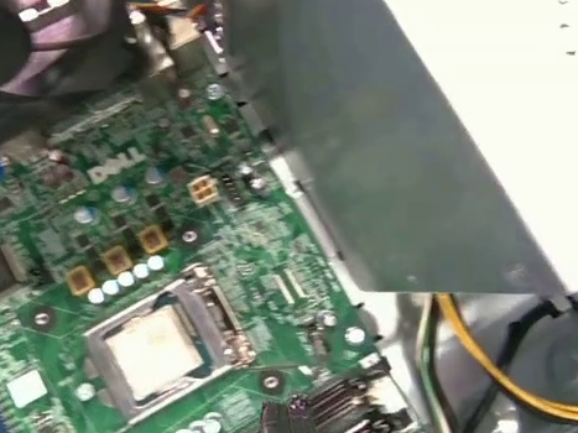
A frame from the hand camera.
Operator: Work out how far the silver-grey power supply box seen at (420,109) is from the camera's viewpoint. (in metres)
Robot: 0.104 m
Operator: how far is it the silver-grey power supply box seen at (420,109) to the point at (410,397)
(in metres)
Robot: 0.167 m
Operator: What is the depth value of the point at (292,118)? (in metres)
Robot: 0.194 m
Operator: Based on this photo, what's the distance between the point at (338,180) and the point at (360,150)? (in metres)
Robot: 0.036 m
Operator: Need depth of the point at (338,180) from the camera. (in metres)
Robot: 0.182 m
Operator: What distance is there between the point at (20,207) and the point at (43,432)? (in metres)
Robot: 0.101 m
